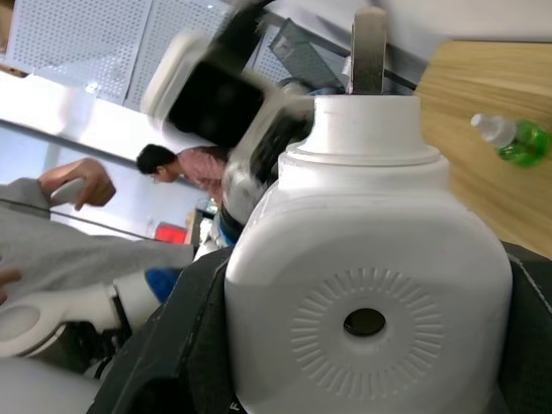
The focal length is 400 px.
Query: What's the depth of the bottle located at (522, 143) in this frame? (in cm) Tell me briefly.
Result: 37.0 cm.
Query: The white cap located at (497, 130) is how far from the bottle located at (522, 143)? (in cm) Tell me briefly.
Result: Approximately 2.9 cm.
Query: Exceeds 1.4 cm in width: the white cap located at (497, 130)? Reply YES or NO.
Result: YES
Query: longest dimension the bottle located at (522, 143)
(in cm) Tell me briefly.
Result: About 6.7 cm, I think.
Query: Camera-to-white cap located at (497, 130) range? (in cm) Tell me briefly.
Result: Close to 36.3 cm.
